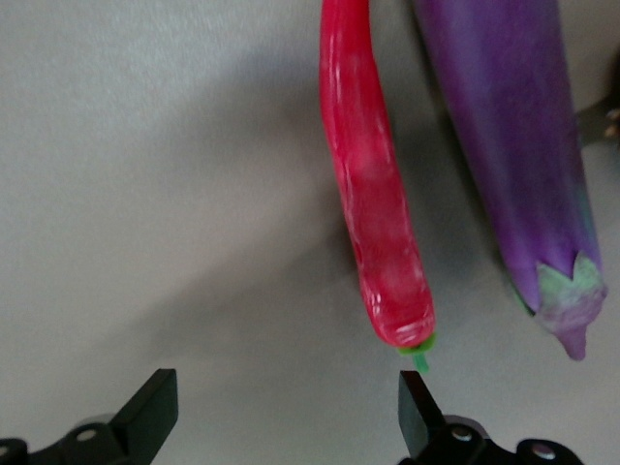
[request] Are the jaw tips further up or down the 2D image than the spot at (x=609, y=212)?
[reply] down
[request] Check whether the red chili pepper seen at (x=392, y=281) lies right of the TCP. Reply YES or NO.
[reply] YES
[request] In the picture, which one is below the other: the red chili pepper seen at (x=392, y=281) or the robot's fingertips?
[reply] the robot's fingertips
